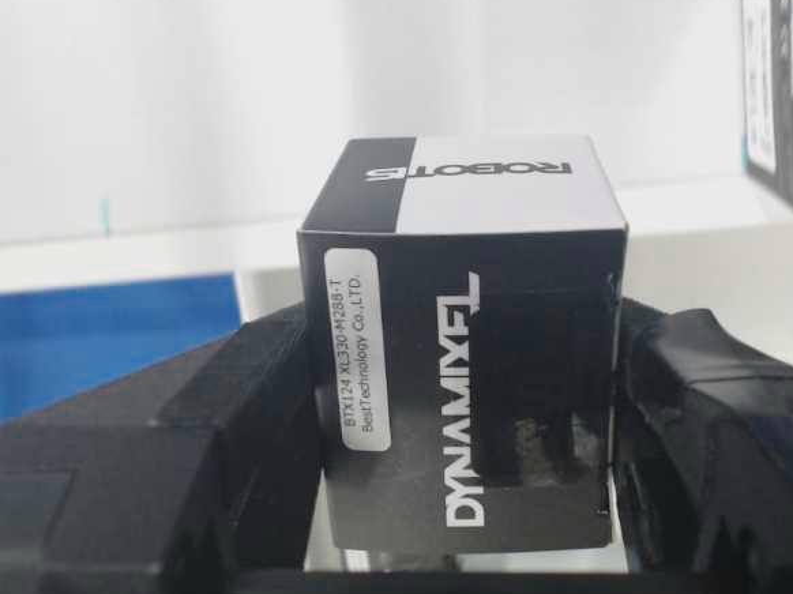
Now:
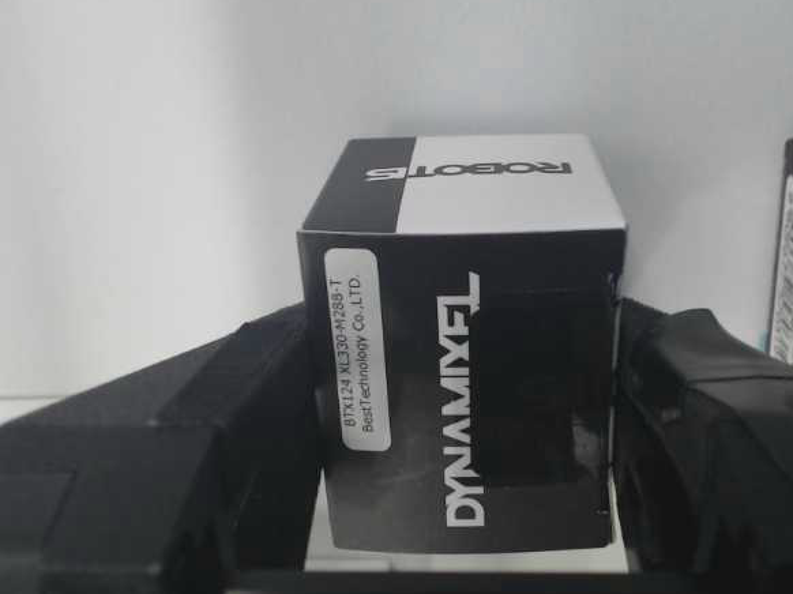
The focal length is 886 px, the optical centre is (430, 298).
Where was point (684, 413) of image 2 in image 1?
on the gripper
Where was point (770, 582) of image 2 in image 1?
on the gripper
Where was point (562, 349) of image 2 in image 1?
moved
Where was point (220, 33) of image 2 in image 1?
out of view
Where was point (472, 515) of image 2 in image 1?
moved
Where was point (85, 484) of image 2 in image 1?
on the gripper
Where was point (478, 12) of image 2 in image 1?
out of view
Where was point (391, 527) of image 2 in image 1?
moved
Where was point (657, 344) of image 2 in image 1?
on the gripper
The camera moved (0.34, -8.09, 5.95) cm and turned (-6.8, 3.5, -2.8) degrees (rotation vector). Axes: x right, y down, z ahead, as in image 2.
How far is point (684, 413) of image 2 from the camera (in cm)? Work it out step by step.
Match in image 1: it moves with the camera, so can't triangulate
Depth ≈ 9.7 cm
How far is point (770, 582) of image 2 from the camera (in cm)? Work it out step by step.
Match in image 1: it moves with the camera, so can't triangulate
Depth ≈ 7.8 cm
